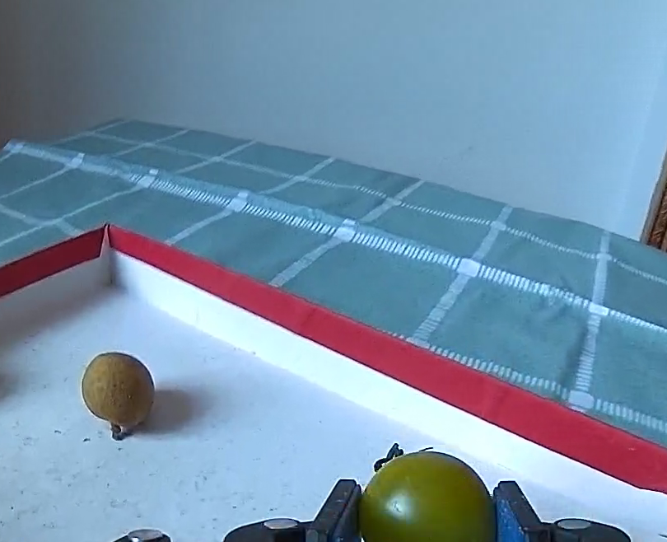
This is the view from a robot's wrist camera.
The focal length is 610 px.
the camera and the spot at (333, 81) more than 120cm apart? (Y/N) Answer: N
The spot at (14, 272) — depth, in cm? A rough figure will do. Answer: Looks like 28cm.
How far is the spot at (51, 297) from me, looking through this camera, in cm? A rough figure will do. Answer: I'd estimate 30cm.
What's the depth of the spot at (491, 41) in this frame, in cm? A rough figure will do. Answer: About 72cm from the camera.
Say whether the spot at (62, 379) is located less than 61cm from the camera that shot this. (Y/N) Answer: Y
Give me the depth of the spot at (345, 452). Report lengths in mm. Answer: I'd estimate 230mm.
